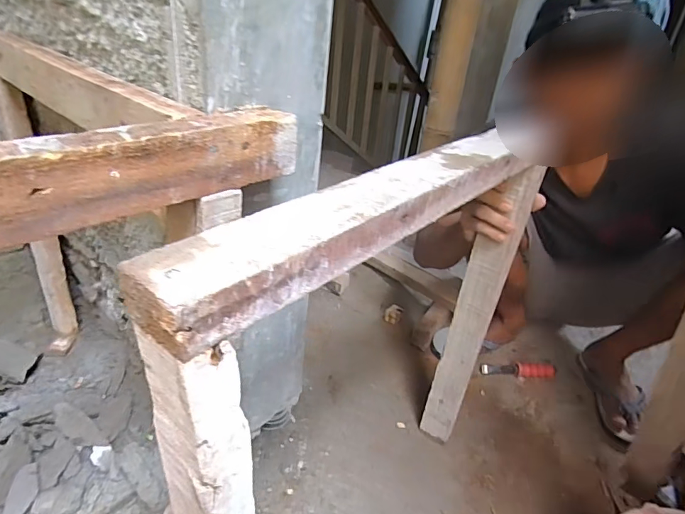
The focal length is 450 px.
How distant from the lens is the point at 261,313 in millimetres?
245

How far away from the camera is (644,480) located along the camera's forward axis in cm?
72.1

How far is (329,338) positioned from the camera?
1.061 metres

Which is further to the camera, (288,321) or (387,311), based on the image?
(387,311)

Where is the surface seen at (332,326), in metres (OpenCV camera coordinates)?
(-0.025, 0.172, 1.100)

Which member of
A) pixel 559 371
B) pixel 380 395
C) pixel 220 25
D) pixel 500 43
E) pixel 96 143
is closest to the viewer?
pixel 96 143

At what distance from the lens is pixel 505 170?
0.478m

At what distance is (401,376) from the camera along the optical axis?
39.42 inches

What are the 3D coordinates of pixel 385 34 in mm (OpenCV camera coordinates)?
(233, -1199, 2406)

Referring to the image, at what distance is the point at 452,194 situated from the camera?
1.284ft

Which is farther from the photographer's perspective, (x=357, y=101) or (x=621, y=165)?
(x=357, y=101)

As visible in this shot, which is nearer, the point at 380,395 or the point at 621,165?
the point at 621,165

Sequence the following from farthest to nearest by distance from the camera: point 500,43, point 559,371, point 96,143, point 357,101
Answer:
1. point 357,101
2. point 500,43
3. point 559,371
4. point 96,143

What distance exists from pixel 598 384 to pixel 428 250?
0.518m

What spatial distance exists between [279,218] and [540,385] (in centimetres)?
93.7

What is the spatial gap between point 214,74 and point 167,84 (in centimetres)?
7.5

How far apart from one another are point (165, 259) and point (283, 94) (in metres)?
0.280

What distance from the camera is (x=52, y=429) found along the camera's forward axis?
0.746 meters

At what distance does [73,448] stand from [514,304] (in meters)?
0.914

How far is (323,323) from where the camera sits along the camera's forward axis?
110.2 centimetres

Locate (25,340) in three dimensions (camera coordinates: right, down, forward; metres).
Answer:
(-0.648, 0.170, 0.912)

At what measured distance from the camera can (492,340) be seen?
3.587 feet

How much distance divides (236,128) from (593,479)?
0.882m
